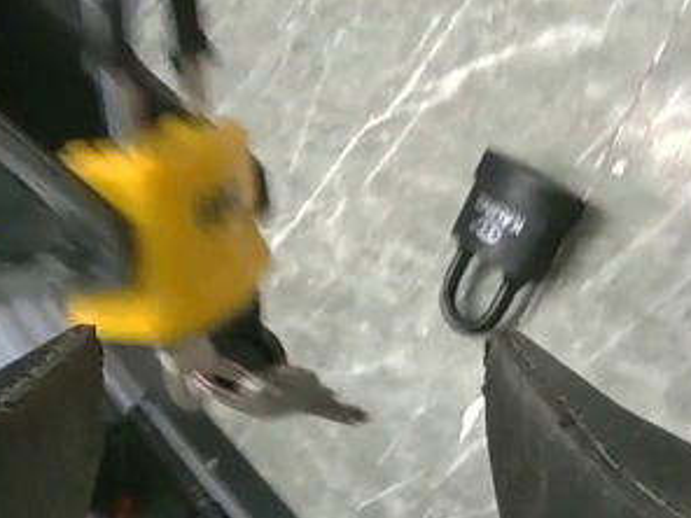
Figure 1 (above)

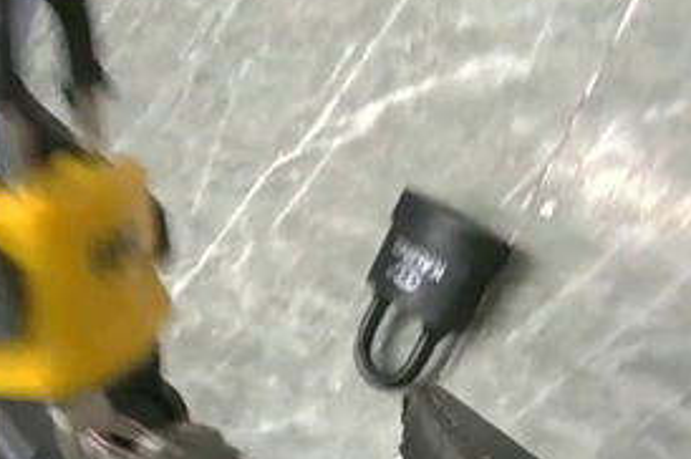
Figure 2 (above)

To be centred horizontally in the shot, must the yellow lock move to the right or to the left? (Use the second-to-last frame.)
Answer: right
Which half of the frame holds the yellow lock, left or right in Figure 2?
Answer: left
